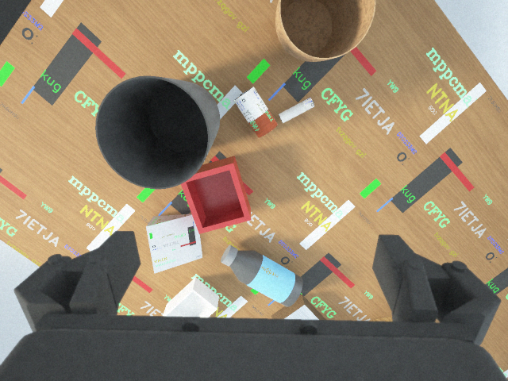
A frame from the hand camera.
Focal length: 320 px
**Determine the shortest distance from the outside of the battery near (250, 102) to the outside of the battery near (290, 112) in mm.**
7 mm

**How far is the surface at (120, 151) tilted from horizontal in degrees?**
89 degrees

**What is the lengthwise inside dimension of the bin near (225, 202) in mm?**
71 mm

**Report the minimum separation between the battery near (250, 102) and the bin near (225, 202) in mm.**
45 mm

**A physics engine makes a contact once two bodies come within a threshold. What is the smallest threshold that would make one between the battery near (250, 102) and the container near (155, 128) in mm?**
25 mm

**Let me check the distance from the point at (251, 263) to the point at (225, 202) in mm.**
101 mm

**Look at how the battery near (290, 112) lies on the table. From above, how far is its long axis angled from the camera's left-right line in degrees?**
28 degrees

